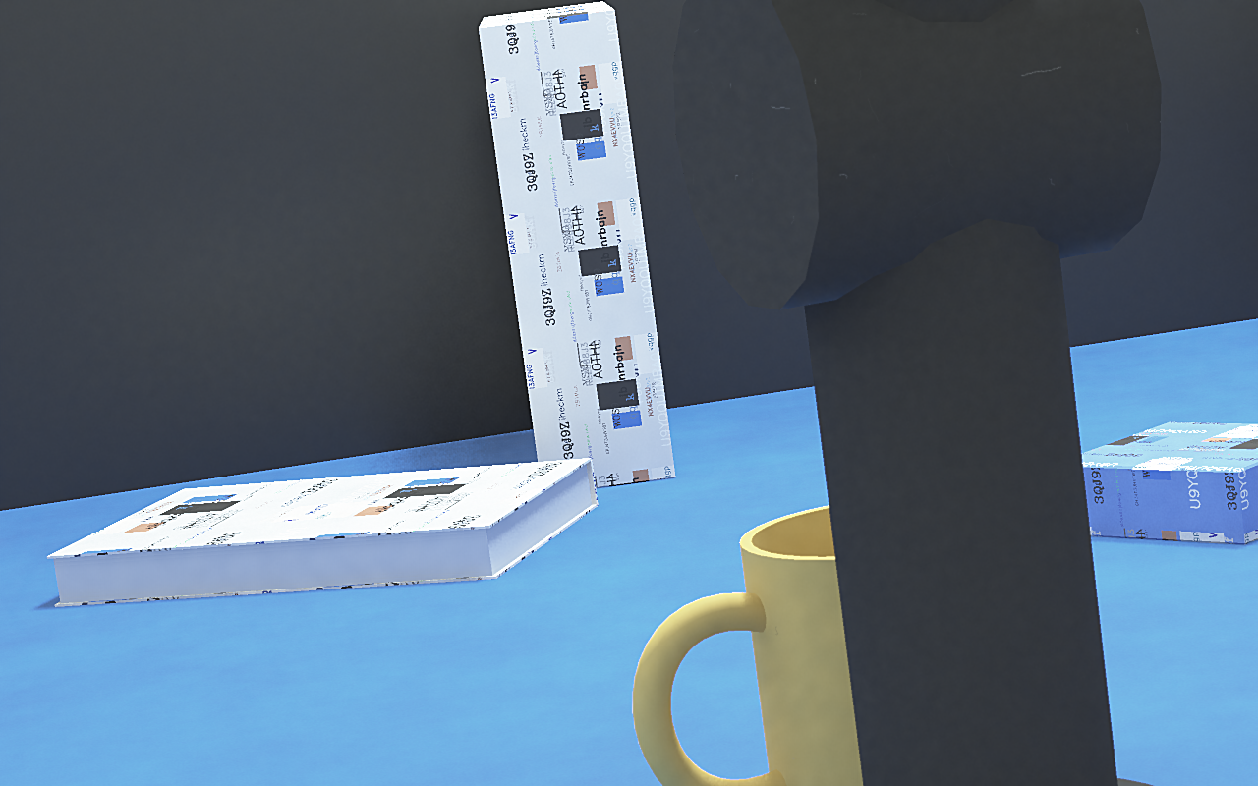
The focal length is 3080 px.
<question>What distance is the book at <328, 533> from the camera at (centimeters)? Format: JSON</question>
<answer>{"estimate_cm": 123.9}</answer>
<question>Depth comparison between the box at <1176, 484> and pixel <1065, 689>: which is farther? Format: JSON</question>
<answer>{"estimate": "box at <1176, 484>"}</answer>
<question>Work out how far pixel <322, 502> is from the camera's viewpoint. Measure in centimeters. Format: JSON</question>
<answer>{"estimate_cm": 131.3}</answer>
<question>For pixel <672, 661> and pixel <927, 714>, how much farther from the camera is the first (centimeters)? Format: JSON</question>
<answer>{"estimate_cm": 12.1}</answer>
